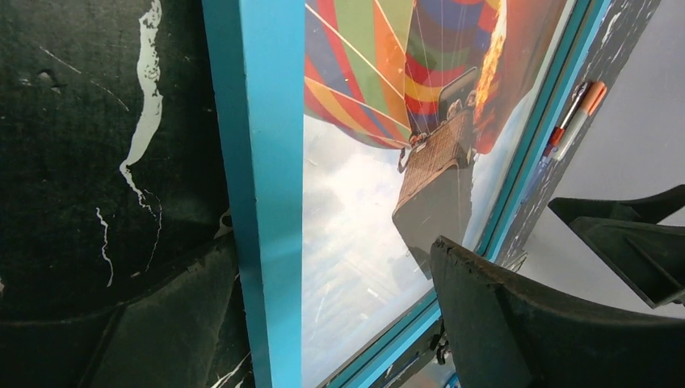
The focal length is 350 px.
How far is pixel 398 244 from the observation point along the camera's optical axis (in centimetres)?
26.3

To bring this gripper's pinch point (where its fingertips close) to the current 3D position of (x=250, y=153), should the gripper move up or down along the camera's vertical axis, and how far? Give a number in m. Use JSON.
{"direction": "up", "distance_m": 0.031}

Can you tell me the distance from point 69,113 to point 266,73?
0.172 feet

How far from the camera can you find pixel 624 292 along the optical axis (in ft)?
2.219

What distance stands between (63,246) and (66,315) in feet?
0.181

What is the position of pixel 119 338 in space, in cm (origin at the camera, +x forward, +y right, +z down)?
(6.9, -4.4, 2.8)

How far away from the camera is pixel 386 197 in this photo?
0.217 meters

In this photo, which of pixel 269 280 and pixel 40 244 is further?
pixel 269 280

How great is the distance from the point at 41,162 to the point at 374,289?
0.225 metres

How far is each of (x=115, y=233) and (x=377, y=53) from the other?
4.81 inches

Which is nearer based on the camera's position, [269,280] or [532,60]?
[269,280]

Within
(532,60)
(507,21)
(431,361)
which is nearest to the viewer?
(507,21)

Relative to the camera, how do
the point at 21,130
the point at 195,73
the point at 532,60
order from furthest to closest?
1. the point at 532,60
2. the point at 195,73
3. the point at 21,130

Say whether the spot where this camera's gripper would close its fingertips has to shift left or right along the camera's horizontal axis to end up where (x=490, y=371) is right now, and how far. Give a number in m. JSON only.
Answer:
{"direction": "right", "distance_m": 0.042}

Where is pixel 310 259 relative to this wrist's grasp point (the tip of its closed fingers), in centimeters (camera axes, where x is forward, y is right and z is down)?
(4.1, -1.2, 1.6)

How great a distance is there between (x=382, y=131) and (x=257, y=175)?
0.290ft

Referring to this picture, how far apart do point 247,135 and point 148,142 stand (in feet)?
0.103

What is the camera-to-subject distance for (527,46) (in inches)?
10.20

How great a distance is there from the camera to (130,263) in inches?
4.79

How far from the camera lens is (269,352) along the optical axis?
0.555 ft

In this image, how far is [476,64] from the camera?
0.217m

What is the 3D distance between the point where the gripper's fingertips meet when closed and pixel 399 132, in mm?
79

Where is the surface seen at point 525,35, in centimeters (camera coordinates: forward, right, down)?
(24.7, 13.5, -11.5)

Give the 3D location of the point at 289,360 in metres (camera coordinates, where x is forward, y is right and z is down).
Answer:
(0.190, -0.025, 0.089)

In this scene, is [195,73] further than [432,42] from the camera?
No

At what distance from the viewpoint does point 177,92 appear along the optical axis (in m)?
0.106

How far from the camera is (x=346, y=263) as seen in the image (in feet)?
0.720
